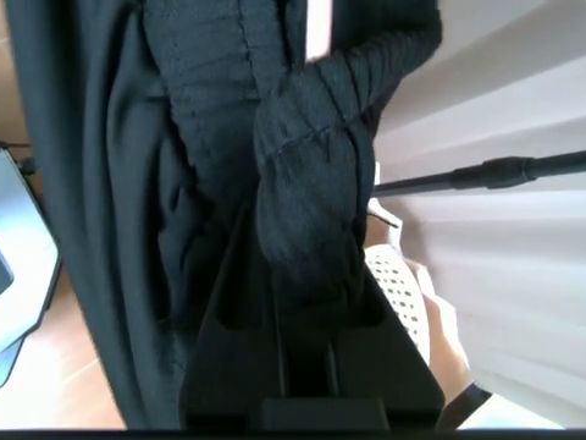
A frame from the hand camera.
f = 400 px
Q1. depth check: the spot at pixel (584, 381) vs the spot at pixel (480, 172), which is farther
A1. spot at pixel (584, 381)

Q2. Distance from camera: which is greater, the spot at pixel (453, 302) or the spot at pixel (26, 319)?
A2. spot at pixel (453, 302)

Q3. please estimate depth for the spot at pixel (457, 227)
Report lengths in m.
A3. 1.211

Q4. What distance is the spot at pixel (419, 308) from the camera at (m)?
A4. 1.101

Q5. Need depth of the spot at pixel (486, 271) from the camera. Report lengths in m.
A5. 1.202

